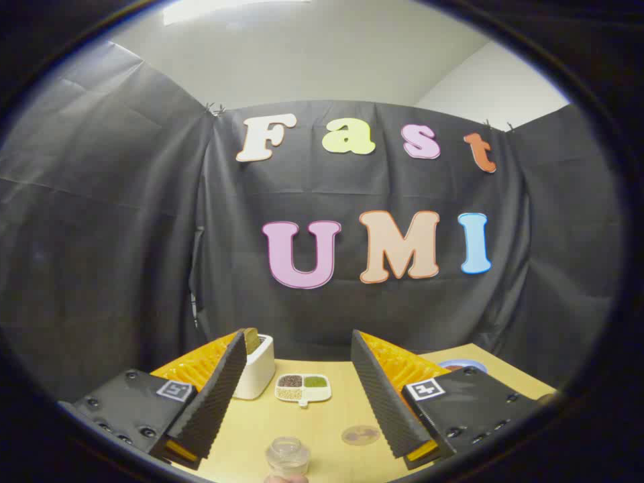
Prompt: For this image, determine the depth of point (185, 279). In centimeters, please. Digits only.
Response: 71.6

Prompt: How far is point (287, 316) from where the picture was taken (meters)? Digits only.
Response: 0.808

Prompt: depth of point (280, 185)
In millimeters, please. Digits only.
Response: 858

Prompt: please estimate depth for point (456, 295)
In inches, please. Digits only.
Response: 32.1

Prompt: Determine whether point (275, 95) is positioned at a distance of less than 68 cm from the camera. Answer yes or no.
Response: No

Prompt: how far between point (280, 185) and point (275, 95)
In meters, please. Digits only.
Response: 1.578

